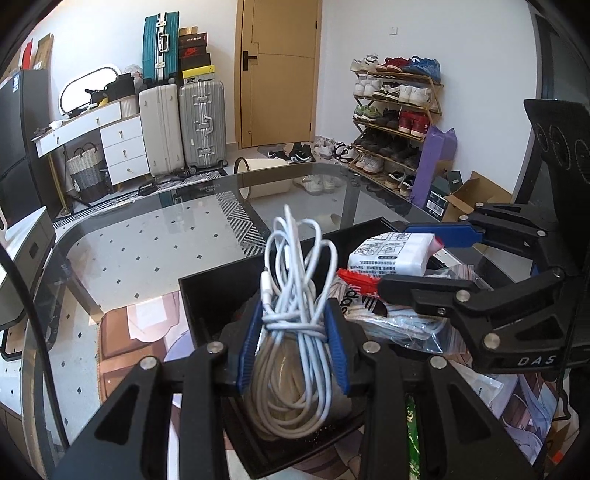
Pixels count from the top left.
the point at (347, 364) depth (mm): 71
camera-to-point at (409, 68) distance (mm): 941
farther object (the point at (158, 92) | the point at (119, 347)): point at (158, 92)
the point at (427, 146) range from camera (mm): 1099
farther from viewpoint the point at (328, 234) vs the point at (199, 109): point at (199, 109)
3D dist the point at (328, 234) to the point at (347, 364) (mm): 114
